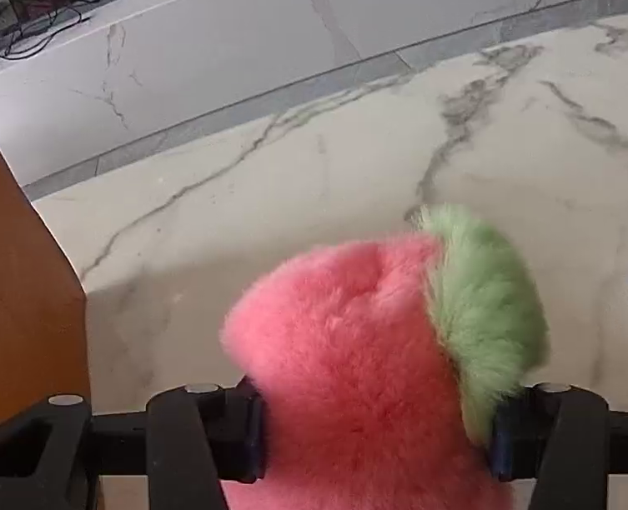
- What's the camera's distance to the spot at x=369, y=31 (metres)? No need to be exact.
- Maybe 1.43 metres.
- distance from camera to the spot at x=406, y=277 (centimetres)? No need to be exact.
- It's roughly 12 centimetres from the lens.
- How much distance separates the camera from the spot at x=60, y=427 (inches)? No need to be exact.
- Estimated at 4 inches.
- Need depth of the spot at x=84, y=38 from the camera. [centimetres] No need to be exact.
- About 131 centimetres from the camera.
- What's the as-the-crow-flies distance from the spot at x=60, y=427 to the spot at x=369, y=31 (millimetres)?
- Just about 1469 millimetres.
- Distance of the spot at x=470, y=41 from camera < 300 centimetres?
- Yes
